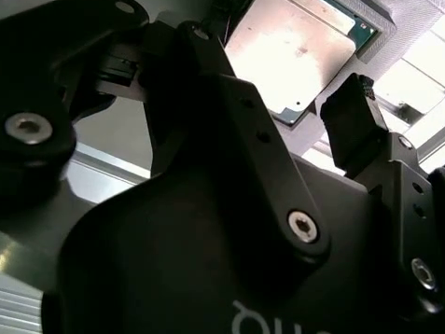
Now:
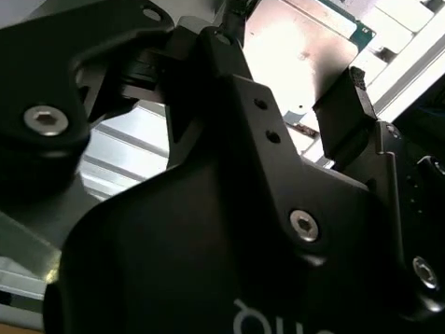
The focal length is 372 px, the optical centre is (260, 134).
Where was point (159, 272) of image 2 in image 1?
on the gripper
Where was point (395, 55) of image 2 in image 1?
[420, 115]
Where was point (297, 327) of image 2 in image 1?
on the gripper
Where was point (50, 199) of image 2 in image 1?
on the gripper
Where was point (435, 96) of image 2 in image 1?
hidden
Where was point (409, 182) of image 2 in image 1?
on the gripper
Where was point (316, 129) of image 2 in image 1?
hidden
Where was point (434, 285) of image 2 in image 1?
on the gripper
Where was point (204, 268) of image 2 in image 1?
on the gripper
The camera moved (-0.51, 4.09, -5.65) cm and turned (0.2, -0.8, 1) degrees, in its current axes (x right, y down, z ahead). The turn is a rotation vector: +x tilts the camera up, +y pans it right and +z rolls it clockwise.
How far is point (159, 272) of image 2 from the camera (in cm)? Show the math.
In image 1: it moves with the camera, so can't triangulate
Estimated depth ≈ 5.8 cm
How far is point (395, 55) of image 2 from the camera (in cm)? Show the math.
In image 1: (420, 115)
Lens distortion: small
With the camera's turn undone = (420, 115) rotated by (-0.2, 0.8, -1) degrees = (426, 113)
Shift in y = 113 - 55 = 58 px
Pixels from centre = 113 - 134 = -21 px
Depth = (focal length × move down - pixels from centre × move ahead) / shift = (372 × 4.09 - (-21) × (-5.65)) / 58 = (1521.48 - 118.65) / 58 = 1402.83 / 58 = 24.2 cm
